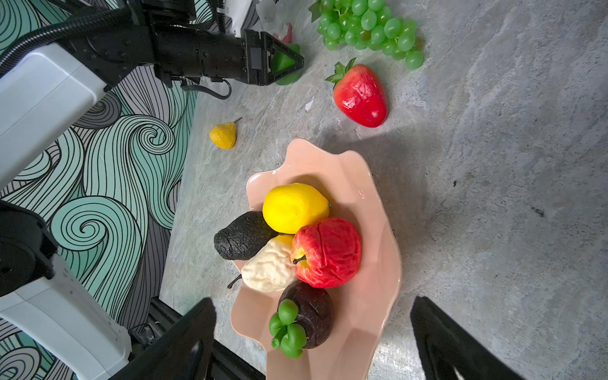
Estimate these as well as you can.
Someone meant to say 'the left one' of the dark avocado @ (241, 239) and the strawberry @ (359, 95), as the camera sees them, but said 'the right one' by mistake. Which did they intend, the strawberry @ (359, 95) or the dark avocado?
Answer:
The dark avocado.
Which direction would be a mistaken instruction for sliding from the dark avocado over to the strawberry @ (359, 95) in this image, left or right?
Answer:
Left.
